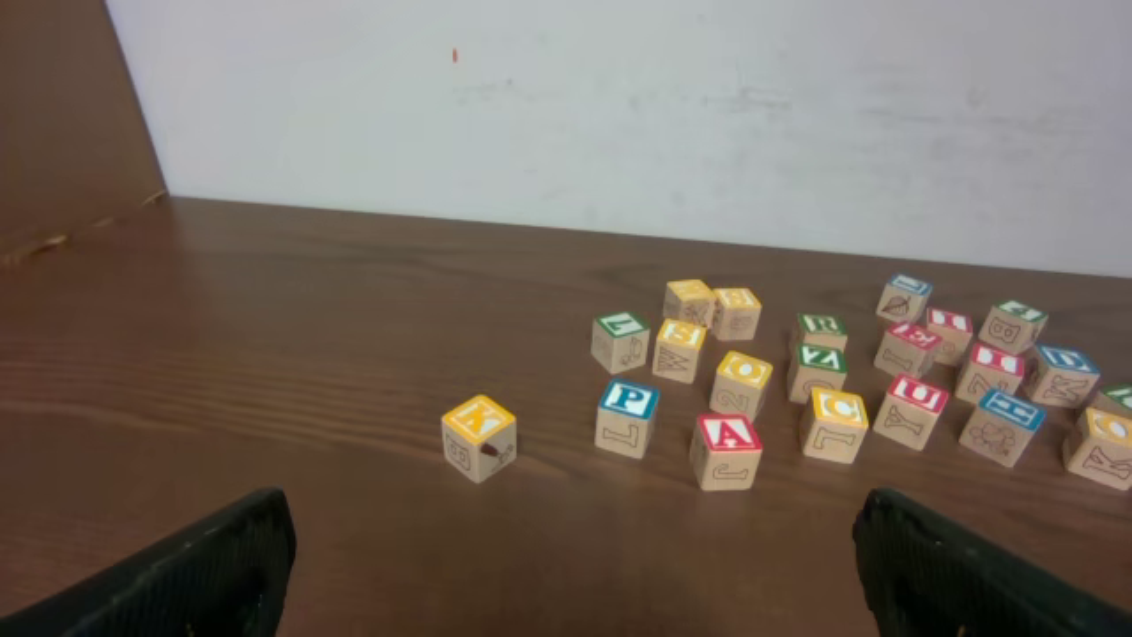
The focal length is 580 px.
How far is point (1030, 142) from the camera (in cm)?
52.8
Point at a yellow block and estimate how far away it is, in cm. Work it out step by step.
Pixel: (478, 418)
Edge pixels: (458, 431), (500, 405)
Apparent size = sqrt((500 - 458)^2 + (431 - 405)^2) = 49 px
Real size ≈ 2.8 cm
Depth = focal length * real size / apparent size = 580 * 2.8 / 49 = 33.1 cm
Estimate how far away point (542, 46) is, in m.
0.535
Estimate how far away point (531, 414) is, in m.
0.362
